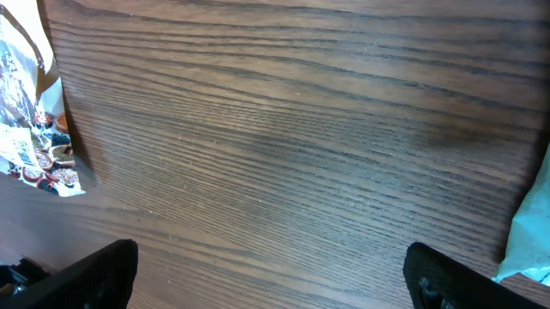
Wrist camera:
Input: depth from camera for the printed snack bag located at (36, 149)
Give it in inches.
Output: 8.4in.
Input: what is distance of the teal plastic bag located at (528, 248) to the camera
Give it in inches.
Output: 4.1in.
